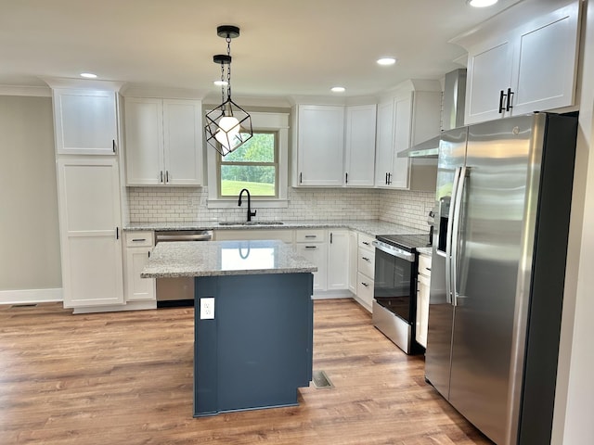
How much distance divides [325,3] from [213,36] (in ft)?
3.01

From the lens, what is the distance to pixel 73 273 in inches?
173

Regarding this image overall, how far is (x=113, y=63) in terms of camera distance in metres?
3.53

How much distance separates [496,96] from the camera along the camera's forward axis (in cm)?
257

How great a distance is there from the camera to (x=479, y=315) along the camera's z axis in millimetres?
2336

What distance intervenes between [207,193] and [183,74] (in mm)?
1629

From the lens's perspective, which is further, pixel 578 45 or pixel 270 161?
pixel 270 161

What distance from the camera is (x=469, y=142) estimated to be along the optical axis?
8.02 ft

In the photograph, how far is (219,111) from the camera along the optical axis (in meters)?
5.05

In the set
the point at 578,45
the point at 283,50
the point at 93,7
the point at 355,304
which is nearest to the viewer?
the point at 578,45

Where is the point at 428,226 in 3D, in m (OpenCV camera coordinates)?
(1.42, 0.05, 4.41)

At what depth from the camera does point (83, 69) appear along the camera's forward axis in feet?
12.2

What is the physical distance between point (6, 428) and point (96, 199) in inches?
96.7

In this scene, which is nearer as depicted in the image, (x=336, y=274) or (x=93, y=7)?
(x=93, y=7)

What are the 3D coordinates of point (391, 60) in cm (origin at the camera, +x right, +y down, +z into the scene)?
(78, -134, 338)

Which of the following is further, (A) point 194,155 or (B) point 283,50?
(A) point 194,155

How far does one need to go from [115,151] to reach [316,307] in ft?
9.25

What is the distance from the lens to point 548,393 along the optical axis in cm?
212

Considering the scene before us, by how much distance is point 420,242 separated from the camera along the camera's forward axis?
3.68m

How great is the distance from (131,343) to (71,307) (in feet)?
4.19

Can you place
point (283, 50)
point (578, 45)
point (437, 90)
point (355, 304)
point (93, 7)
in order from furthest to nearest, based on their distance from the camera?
point (355, 304)
point (437, 90)
point (283, 50)
point (93, 7)
point (578, 45)

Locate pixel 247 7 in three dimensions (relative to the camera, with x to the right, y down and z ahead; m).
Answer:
(-0.28, -1.22, 2.32)

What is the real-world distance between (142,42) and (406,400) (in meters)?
3.13
